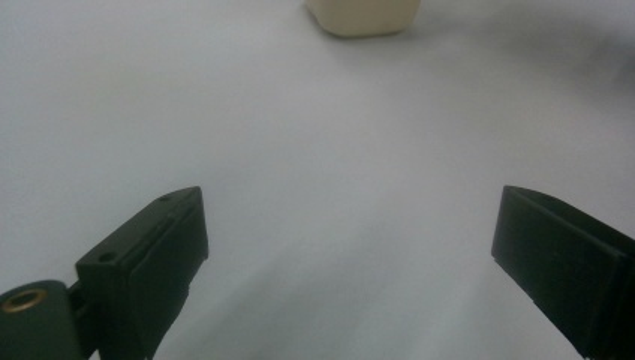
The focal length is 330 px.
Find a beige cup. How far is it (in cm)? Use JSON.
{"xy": [349, 18], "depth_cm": 23.5}
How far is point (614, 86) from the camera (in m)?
0.25
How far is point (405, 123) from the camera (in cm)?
19.9
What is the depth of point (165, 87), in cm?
20.0
